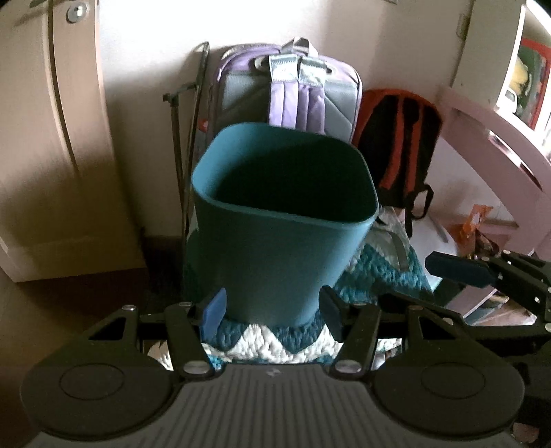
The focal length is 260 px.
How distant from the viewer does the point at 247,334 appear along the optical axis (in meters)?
0.448

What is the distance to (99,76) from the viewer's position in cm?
43.6

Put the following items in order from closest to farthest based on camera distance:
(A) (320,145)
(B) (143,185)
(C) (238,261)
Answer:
1. (C) (238,261)
2. (A) (320,145)
3. (B) (143,185)

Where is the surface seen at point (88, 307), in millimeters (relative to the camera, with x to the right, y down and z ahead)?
(-715, 303, 780)

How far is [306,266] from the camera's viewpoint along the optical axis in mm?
303

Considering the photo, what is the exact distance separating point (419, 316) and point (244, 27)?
2.202 ft

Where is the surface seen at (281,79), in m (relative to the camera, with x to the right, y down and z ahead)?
(0.016, -0.264, 0.399)

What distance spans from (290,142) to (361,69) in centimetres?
37.1

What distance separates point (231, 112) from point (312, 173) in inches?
7.51

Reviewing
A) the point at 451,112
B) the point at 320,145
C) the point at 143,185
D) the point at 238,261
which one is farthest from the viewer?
the point at 143,185

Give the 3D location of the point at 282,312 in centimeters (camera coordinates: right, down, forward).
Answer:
(1.6, 13.4, 40.5)

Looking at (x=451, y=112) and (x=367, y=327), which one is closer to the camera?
(x=367, y=327)

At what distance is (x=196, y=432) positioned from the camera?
0.036 m

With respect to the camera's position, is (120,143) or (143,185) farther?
(143,185)

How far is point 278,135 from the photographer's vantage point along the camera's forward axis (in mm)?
419

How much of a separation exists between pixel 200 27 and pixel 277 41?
19.7cm

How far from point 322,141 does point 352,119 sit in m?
0.145

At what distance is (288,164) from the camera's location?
0.458 metres

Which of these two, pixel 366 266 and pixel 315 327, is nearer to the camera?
pixel 315 327

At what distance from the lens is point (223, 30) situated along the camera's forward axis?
1.586 ft

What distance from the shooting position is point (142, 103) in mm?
592

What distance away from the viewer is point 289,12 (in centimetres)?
45.8

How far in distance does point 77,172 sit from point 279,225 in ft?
2.252
